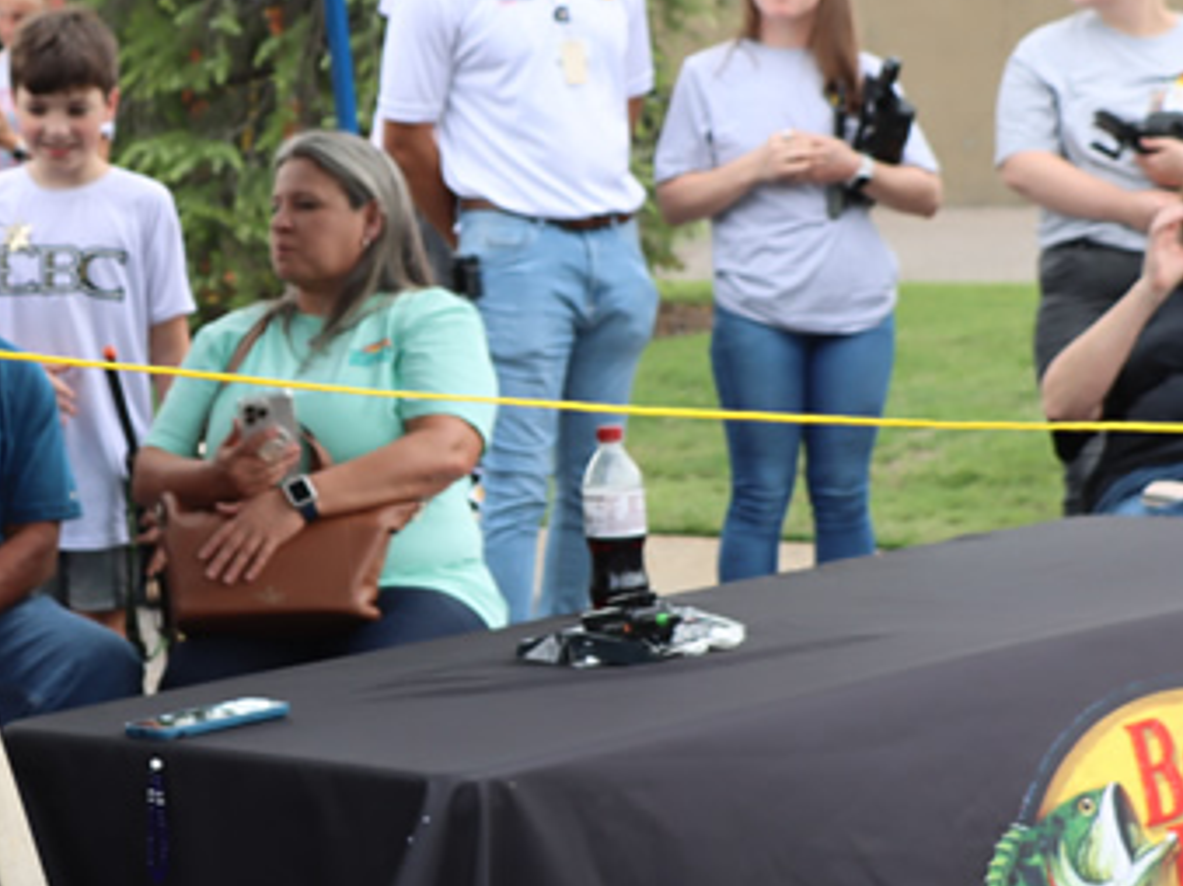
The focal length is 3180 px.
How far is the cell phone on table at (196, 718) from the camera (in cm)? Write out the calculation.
Opposite edges: (125, 733), (287, 703)
True size ≈ 18.8 cm
Apparent size = √((287 − 125)² + (733 − 703)²) = 165 px
Depth = focal length × true size / apparent size = 3180 × 18.8 / 165 = 362.3 cm
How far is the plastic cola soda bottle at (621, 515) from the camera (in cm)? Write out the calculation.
Opposite edges: (609, 421), (622, 609)
True size ≈ 23.8 cm
Apparent size = √((622 − 609)² + (609 − 421)²) = 188 px
Depth = focal length × true size / apparent size = 3180 × 23.8 / 188 = 402.6 cm
